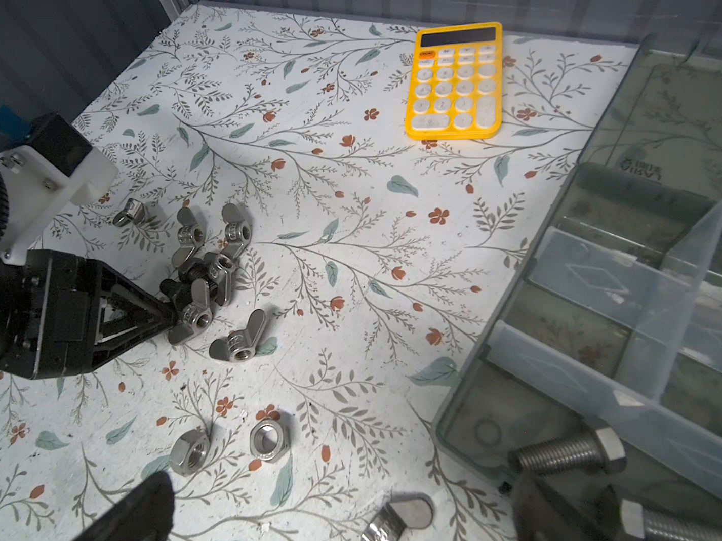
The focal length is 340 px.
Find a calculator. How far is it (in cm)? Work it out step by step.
Position in the image: (457, 66)
Opposite edges: (411, 80), (501, 80)
Size in pixels = 501 - 411 = 90 px
True size ≈ 8.5 cm
Distance from the camera = focal length · true size / size in pixels = 340 · 8.5 / 90 = 32.1 cm
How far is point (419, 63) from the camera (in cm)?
35.0
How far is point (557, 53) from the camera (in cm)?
34.1
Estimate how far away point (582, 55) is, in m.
0.333
